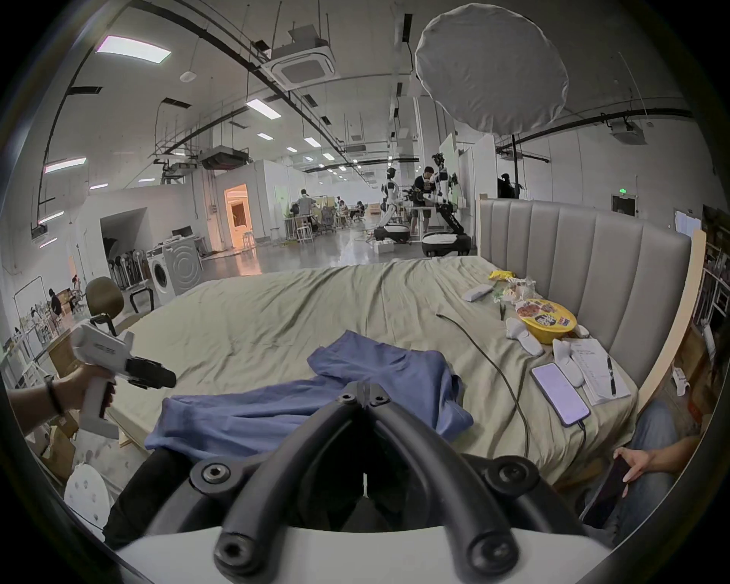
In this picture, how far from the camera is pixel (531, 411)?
about 27.4 centimetres
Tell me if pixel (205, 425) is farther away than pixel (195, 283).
no
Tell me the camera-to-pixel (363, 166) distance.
about 641.7 centimetres
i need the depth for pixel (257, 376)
about 43.9 centimetres
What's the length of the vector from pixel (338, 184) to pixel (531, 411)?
about 748.2 centimetres
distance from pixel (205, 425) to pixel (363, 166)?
about 757.1 centimetres
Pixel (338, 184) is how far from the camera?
about 661.0 centimetres
